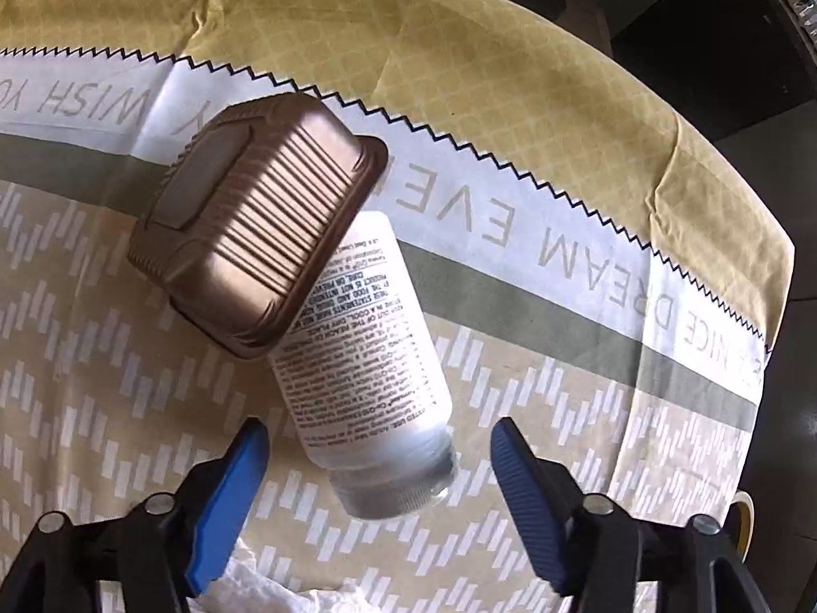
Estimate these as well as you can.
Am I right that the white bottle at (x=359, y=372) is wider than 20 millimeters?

Yes.

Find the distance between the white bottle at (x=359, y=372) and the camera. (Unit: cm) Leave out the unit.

9.8

